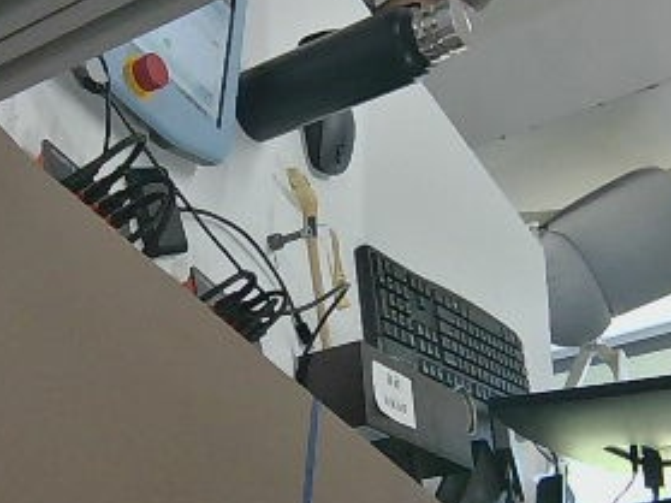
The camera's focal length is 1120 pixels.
From the camera's viewpoint, the closer of the spot at (364, 359) and the spot at (342, 434) is the spot at (342, 434).
Measured from the camera, the spot at (568, 422) is 109.0 centimeters away.
From where the picture was taken, the spot at (239, 458) is about 72.7 centimeters away.
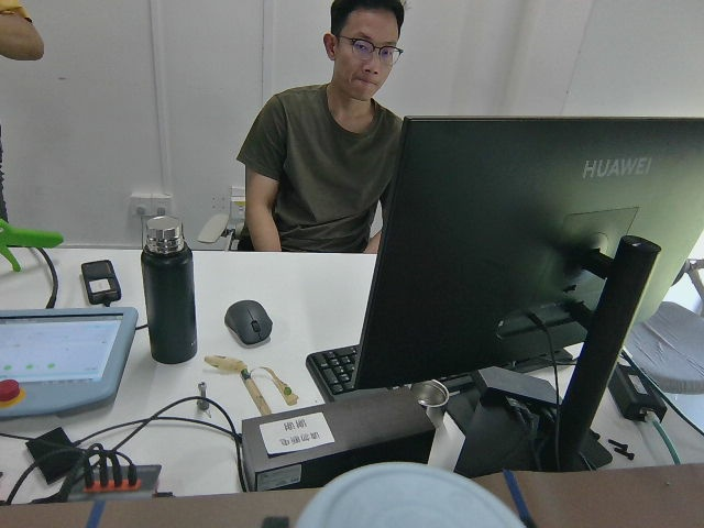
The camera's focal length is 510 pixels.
From the camera's viewpoint, the closer of the spot at (454, 272) and the spot at (336, 68) is the spot at (454, 272).
Measured from the camera, the spot at (183, 506) is 46.6 centimeters away.
From where the picture was taken, the spot at (447, 476) is about 16.7 centimeters away.
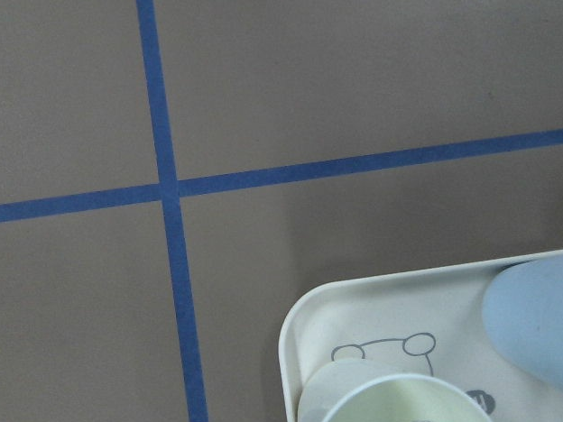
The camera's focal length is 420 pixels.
Measured from the camera, the spot at (375, 325) is 23.5 centimeters away.
From where the picture was taken, the spot at (256, 225) is about 24.0 centimeters away.
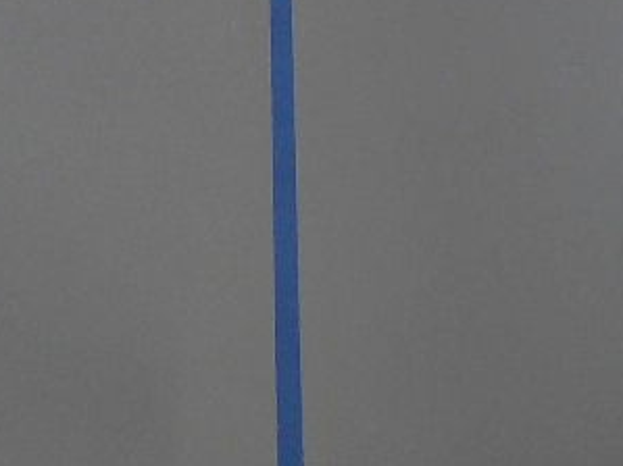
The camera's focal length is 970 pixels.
Measured from the camera, the spot at (155, 163) is 39.9 centimeters away.
From where the picture was taken, the spot at (103, 390) is about 36.8 centimeters away.
